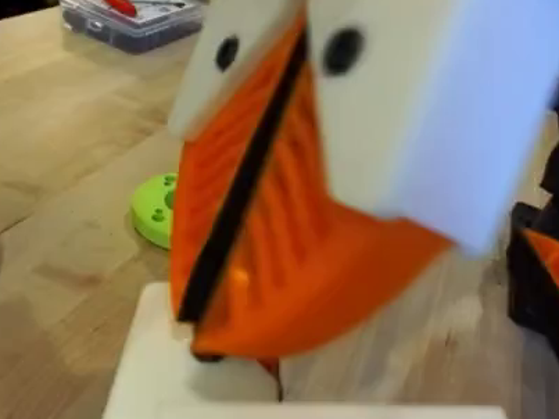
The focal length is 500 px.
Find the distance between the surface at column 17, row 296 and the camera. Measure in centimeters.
33.6 centimeters
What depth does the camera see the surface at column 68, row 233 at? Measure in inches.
15.5 inches
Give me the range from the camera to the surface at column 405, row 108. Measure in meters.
0.086 meters
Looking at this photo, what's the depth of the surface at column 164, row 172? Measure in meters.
0.490 meters
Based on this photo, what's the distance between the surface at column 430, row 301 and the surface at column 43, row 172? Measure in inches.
14.0 inches
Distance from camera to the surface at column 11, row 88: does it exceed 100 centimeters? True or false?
false
